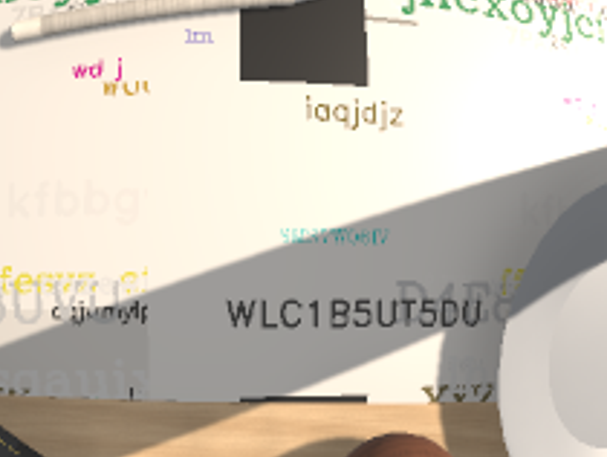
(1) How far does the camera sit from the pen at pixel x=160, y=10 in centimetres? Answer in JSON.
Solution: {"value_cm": 22.2}
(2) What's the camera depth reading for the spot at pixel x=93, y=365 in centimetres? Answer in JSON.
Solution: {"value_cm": 21.8}
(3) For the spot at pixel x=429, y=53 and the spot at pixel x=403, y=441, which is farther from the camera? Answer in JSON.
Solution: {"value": "spot at pixel x=429, y=53"}
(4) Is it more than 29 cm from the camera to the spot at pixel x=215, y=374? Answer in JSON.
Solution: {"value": false}
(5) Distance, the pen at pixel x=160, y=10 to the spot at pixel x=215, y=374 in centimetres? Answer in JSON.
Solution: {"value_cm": 15.2}
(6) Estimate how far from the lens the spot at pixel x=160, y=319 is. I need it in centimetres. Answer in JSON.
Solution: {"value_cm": 22.4}
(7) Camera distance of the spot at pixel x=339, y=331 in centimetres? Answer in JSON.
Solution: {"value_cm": 23.6}
